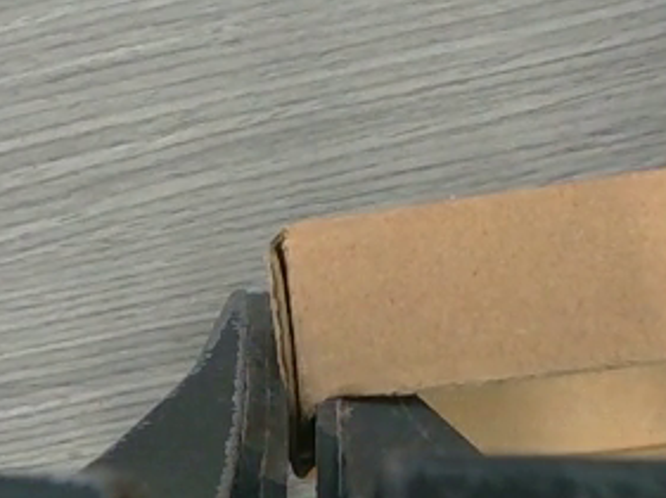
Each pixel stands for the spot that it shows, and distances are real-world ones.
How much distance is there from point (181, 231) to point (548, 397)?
82 millimetres

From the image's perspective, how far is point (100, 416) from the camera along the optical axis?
189 mm

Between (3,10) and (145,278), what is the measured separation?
7.5 centimetres

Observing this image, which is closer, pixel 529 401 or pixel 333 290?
pixel 333 290

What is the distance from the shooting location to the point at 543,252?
10.5 cm

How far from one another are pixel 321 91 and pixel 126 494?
169 mm

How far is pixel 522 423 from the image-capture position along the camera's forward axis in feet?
0.570

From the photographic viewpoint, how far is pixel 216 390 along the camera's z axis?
4.12 inches

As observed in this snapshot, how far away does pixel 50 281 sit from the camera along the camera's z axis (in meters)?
0.197

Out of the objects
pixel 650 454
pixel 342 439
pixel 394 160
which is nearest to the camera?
pixel 342 439

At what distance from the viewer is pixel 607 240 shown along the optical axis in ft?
0.343

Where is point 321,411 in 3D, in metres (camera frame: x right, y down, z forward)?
(-0.001, 0.017, 0.100)

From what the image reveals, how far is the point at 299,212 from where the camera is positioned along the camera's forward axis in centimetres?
19.5

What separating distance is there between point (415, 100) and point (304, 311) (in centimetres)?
10.4

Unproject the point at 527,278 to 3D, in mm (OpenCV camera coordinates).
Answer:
(21, 3, 103)

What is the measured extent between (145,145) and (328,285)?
0.107 metres

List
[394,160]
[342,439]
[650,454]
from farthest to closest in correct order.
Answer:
[394,160], [650,454], [342,439]

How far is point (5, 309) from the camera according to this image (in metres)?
0.196

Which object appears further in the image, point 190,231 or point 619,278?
point 190,231

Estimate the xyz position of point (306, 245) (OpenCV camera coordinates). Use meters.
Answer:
(-0.003, 0.000, 0.109)

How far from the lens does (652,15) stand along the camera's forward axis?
19.9 cm

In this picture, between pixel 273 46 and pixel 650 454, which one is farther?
pixel 273 46
